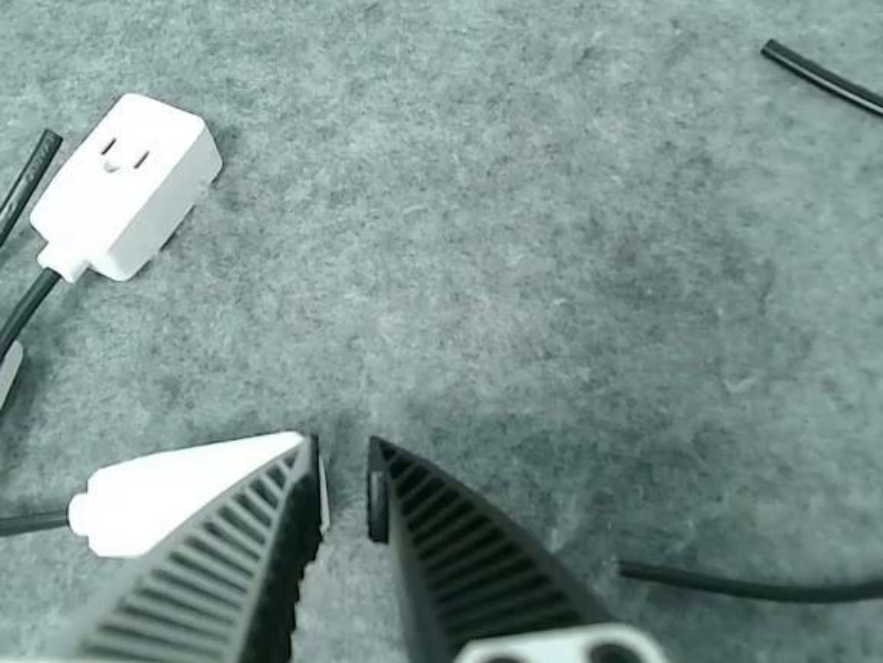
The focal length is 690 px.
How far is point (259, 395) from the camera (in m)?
0.186
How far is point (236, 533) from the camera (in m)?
0.103
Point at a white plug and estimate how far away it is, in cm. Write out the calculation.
Pixel: (118, 198)
Edges: (61, 274), (183, 112)
Size in pixels = √((183 - 61)² + (274 - 112)²) = 203 px
Real size ≈ 5.6 cm
Distance from the camera = focal length · real size / size in pixels = 690 · 5.6 / 203 = 19.0 cm
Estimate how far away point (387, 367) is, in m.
0.186
